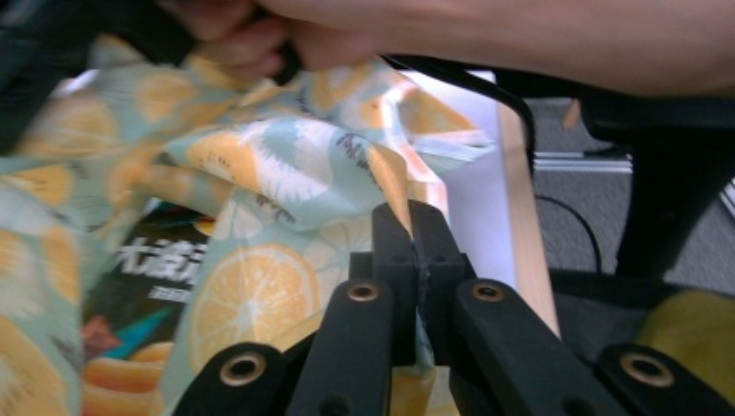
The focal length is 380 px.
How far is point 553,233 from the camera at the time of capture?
3.605ft

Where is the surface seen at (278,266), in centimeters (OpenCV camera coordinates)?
(-3.9, 2.5, 16.2)

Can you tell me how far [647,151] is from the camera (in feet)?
1.14

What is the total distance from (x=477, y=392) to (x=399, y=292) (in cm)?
2.4

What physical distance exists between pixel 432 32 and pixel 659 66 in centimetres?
13.3

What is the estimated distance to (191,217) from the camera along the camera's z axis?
251mm

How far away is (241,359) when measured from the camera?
0.06m

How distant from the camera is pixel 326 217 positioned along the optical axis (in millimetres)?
163

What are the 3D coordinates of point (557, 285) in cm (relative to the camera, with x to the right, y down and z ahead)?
(20.7, 8.4, 40.9)

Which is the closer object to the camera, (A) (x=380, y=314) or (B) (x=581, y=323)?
(A) (x=380, y=314)

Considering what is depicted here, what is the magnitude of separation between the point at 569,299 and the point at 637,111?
184 millimetres

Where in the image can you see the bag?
[286,174]

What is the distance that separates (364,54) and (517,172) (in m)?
0.18

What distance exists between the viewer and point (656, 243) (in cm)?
42.1

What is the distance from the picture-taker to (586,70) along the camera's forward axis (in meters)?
0.21

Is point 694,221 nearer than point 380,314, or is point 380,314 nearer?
point 380,314

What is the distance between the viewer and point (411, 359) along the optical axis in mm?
82

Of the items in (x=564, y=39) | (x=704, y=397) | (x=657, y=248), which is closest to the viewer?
(x=704, y=397)
